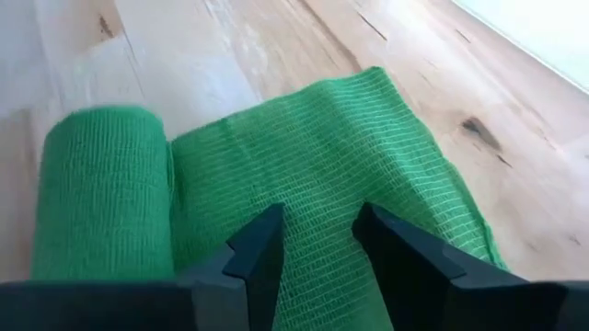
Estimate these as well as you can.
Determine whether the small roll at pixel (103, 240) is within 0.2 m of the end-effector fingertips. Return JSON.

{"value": true}

